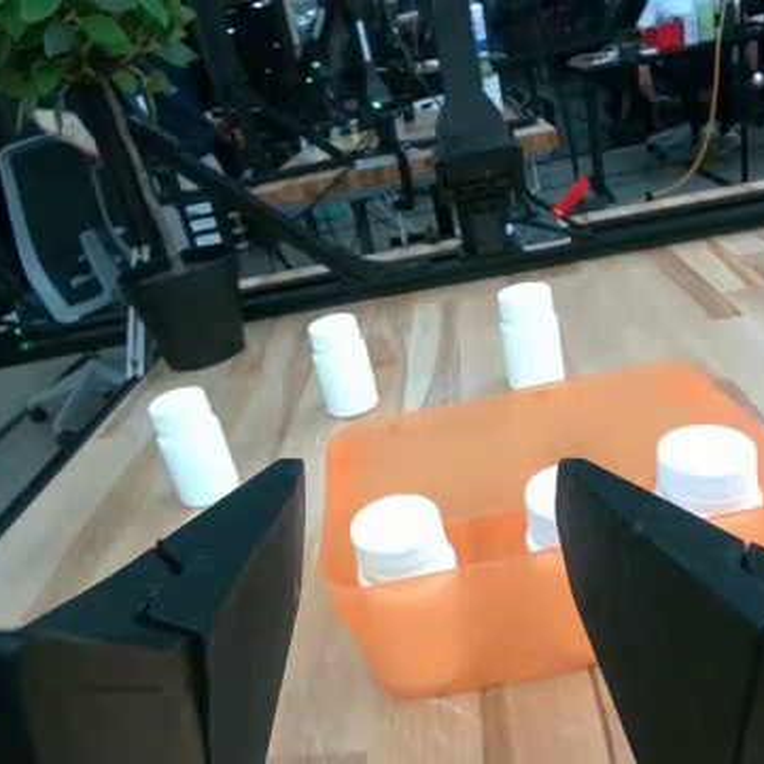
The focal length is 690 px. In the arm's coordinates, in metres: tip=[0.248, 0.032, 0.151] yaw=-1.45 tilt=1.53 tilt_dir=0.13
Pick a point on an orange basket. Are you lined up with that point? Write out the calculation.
Orange basket: at (461, 629)
Where the gripper would land, going straight down: below the picture
Gap right in the picture ~ -0.013 m
Gap up in the picture ~ 0.105 m
Picture right, in the arm's axes = (cos(yaw), sin(yaw)) = (cos(-1.45), sin(-1.45)) = (0.121, -0.993)
Picture up, in the arm's axes = (-sin(yaw), cos(yaw)) = (0.993, 0.121)
Move = gap right * picture right + gap up * picture up = -0.013 * (0.121, -0.993) + 0.105 * (0.993, 0.121) = (0.103, 0.026) m
Target = tip + move = (0.248, 0.032) + (0.103, 0.026) = (0.351, 0.058) m
Distance to move = sqrt(0.103**2 + 0.026**2) = 0.106 m
Lined up (within 0.02 m)? 0.106 >= 0.02, so no
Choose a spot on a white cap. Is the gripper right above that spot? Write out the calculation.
White cap: at (707, 453)
Where the gripper would land, going straight down: below the picture
Gap right in the picture ~ 0.092 m
Gap up in the picture ~ 0.138 m
Picture right, in the arm's axes = (cos(yaw), sin(yaw)) = (cos(-1.45), sin(-1.45)) = (0.121, -0.993)
Picture up, in the arm's axes = (-sin(yaw), cos(yaw)) = (0.993, 0.121)
Move = gap right * picture right + gap up * picture up = 0.092 * (0.121, -0.993) + 0.138 * (0.993, 0.121) = (0.148, -0.075) m
Target = tip + move = (0.248, 0.032) + (0.148, -0.075) = (0.396, -0.043) m
Distance to move = sqrt(0.148**2 + (-0.075)**2) = 0.166 m
Lined up (within 0.02 m)? 0.166 >= 0.02, so no
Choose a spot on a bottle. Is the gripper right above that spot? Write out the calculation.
Bottle: at (187, 427)
Where the gripper would land, going straight down: below the picture
Gap right in the picture ~ -0.161 m
Gap up in the picture ~ 0.290 m
Picture right, in the arm's axes = (cos(yaw), sin(yaw)) = (cos(-1.45), sin(-1.45)) = (0.121, -0.993)
Picture up, in the arm's axes = (-sin(yaw), cos(yaw)) = (0.993, 0.121)
Move = gap right * picture right + gap up * picture up = -0.161 * (0.121, -0.993) + 0.290 * (0.993, 0.121) = (0.268, 0.195) m
Target = tip + move = (0.248, 0.032) + (0.268, 0.195) = (0.516, 0.227) m
Distance to move = sqrt(0.268**2 + 0.195**2) = 0.331 m
Lined up (within 0.02 m)? 0.331 >= 0.02, so no
